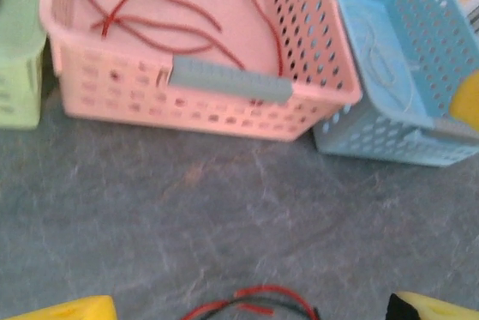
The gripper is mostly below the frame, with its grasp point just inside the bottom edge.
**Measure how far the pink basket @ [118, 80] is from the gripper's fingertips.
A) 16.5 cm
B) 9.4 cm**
A

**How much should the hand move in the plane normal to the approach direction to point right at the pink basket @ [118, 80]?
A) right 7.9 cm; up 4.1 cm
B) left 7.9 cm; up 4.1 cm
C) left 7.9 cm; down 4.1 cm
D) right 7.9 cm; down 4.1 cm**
B

